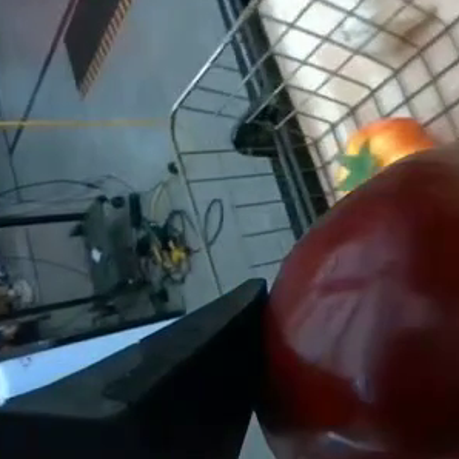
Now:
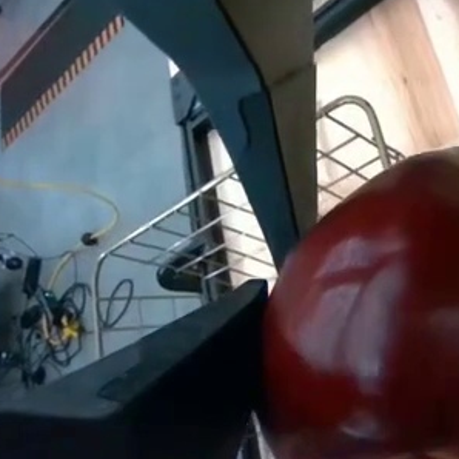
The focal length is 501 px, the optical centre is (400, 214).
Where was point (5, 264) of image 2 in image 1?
[110, 203]
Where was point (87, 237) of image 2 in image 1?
[172, 166]
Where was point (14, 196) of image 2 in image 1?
[102, 140]
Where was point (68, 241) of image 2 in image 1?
[157, 173]
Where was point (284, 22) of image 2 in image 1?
out of view
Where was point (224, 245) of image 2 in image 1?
[289, 98]
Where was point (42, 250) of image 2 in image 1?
[138, 186]
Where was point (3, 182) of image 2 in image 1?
[90, 129]
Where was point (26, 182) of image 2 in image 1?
[109, 125]
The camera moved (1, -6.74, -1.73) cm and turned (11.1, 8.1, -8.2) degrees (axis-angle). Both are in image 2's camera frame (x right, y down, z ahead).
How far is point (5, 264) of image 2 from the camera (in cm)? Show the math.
In image 1: (110, 203)
Lens distortion: too large to triangulate
Depth ≈ 271.2 cm
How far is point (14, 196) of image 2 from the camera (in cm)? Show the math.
In image 1: (102, 140)
Lens distortion: too large to triangulate
Depth ≈ 286.7 cm
